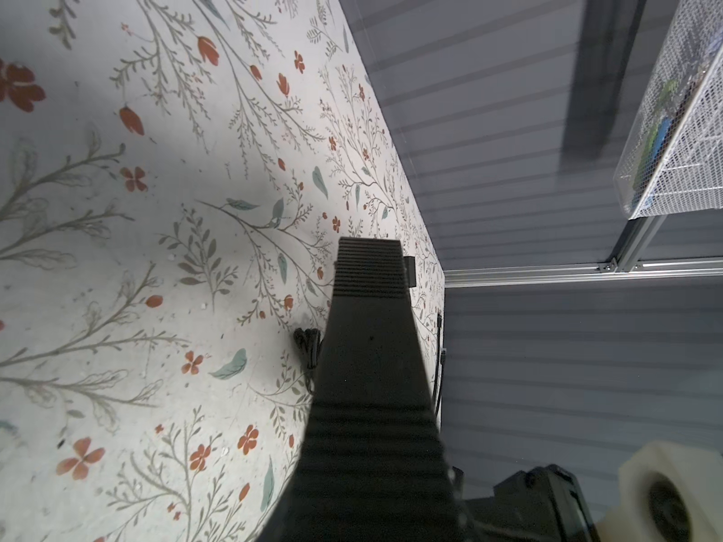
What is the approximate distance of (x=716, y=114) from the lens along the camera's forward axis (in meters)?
0.396

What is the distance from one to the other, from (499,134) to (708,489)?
53.8 cm

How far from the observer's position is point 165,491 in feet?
0.506

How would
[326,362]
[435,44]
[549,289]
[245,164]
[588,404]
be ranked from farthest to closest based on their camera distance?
[549,289], [588,404], [435,44], [245,164], [326,362]

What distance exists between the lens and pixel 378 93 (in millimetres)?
501

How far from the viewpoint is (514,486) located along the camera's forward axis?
0.568 ft

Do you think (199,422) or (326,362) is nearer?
(326,362)

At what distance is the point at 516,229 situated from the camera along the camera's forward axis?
738mm

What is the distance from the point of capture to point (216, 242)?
0.622 feet

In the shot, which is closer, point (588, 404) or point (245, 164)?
point (245, 164)

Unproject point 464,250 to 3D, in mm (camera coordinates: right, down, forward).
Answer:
(293, -54, 855)

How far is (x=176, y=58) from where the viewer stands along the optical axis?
0.172m

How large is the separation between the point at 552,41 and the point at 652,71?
0.126 metres

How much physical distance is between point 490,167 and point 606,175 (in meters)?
0.211

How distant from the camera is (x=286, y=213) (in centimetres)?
25.2

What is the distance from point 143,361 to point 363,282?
0.124m

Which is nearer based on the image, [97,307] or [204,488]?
[97,307]

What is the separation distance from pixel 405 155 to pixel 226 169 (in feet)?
1.523

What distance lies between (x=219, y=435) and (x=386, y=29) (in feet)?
1.586

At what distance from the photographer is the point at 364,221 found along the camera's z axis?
395mm

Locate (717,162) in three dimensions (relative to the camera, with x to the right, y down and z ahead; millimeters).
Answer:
(500, -142, 416)

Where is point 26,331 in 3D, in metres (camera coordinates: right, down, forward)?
(-0.122, 0.021, 0.113)

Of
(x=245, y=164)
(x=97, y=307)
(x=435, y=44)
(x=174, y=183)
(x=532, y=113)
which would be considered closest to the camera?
(x=97, y=307)
